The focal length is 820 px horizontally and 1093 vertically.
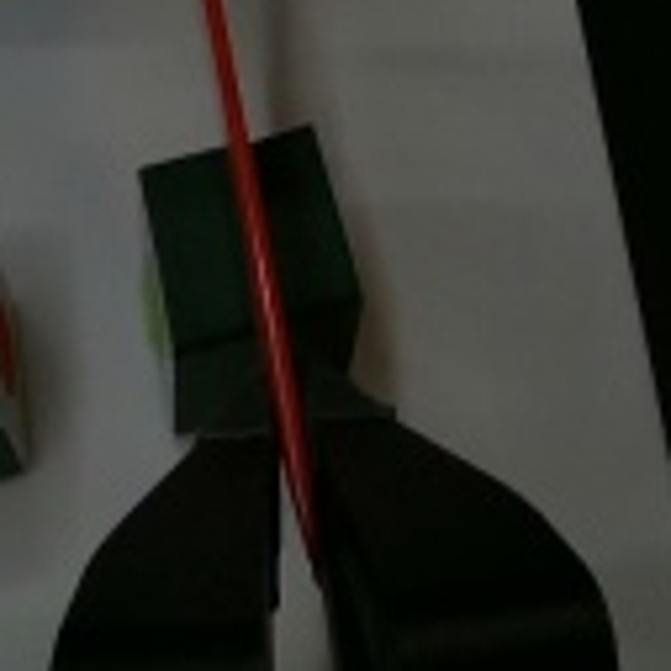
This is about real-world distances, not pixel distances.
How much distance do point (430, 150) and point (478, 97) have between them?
1.8cm

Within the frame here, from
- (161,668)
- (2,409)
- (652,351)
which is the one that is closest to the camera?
(161,668)

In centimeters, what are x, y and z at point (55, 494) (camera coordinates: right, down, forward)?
(-5.9, 2.5, 16.9)

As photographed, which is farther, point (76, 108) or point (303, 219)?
point (76, 108)

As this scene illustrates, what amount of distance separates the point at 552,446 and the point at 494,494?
9.2cm

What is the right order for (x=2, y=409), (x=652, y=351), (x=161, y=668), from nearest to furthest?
(x=161, y=668) → (x=2, y=409) → (x=652, y=351)

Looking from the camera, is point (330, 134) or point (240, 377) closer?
point (240, 377)

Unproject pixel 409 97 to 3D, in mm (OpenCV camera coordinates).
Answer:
(19, -46, 208)

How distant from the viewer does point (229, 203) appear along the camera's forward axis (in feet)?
0.516

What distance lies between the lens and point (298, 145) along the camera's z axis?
164 mm

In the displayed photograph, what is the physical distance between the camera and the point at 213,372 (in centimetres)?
15.5

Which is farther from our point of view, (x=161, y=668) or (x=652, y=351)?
(x=652, y=351)

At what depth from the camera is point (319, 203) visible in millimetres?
160

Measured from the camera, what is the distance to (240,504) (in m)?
0.093

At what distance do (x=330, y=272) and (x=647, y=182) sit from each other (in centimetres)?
9.4

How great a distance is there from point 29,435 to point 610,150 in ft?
0.486

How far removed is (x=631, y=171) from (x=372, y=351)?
76 mm

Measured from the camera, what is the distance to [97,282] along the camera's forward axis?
18.6 centimetres

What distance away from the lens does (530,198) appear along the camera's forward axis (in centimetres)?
20.1

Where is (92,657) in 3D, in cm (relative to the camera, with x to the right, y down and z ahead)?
(-2.2, 2.1, 7.2)

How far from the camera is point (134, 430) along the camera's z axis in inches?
6.90

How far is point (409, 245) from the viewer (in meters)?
0.195

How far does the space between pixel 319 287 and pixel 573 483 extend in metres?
0.066
